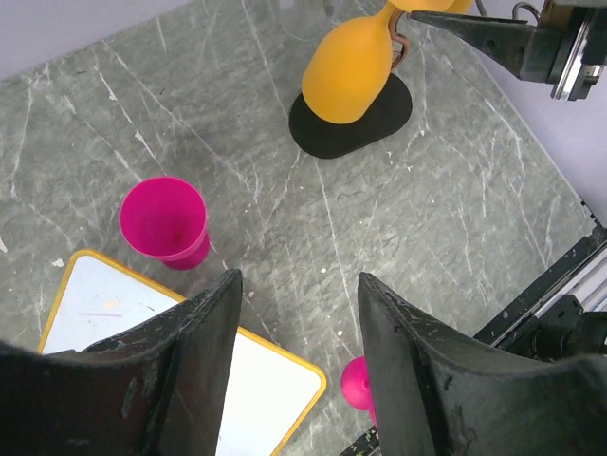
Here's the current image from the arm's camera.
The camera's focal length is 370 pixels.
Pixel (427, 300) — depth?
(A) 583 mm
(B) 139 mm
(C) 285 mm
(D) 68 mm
(A)

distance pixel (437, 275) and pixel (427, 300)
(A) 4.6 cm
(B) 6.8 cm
(A)

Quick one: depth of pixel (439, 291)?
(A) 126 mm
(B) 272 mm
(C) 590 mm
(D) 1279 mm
(C)

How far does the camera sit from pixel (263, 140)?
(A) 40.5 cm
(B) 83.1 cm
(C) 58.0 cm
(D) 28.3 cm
(C)

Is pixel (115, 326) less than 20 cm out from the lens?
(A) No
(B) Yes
(A)

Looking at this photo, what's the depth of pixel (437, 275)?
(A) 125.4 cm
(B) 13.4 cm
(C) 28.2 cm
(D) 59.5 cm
(D)

